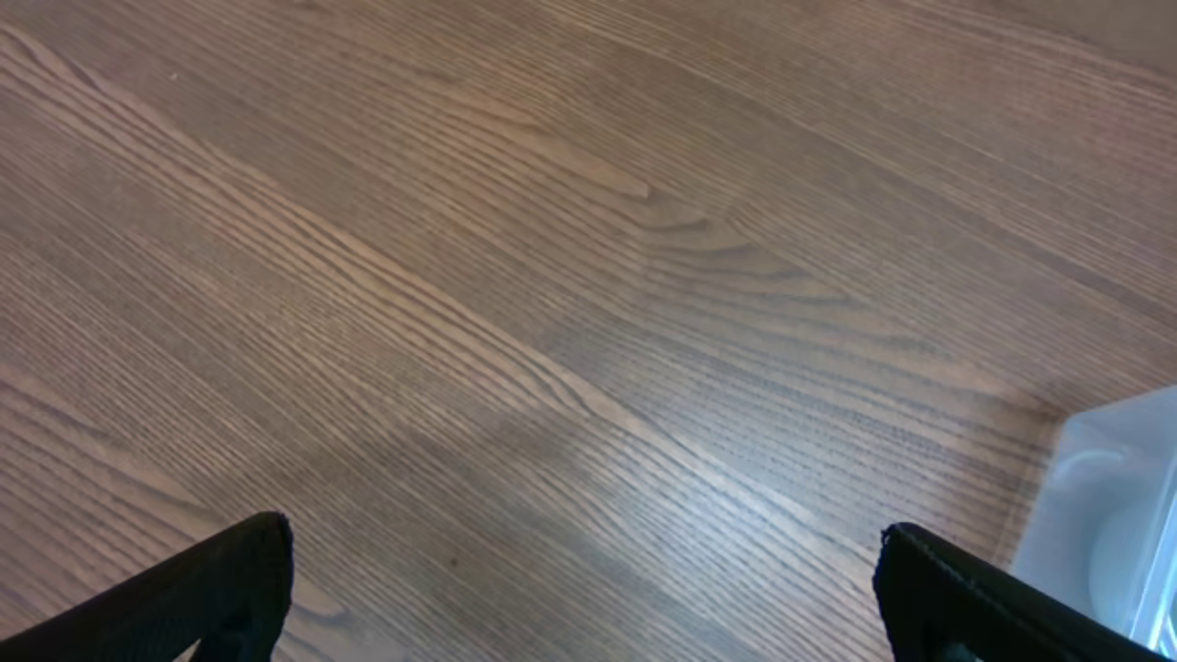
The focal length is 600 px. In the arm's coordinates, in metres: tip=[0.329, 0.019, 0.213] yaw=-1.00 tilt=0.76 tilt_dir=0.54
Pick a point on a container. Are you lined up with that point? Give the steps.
Container: at (1097, 550)
Spot straight below the gripper: (576, 528)
Offset right in the image: about 0.265 m
Offset up in the image: about -0.010 m
Image right, in the arm's axes = (cos(yaw), sin(yaw)) = (cos(-1.00), sin(-1.00)) = (0.540, -0.841)
Image up, in the arm's axes = (-sin(yaw), cos(yaw)) = (0.841, 0.540)
Move = offset right * image right + offset up * image up = 0.265 * (0.540, -0.841) + (-0.010) * (0.841, 0.540) = (0.135, -0.228) m
New position = tip + move = (0.329, 0.019) + (0.135, -0.228) = (0.464, -0.209) m
Distance to move = sqrt(0.135^2 + (-0.228)^2) = 0.265 m
Lined up (within 0.02 m)? 0.265 >= 0.02, so no
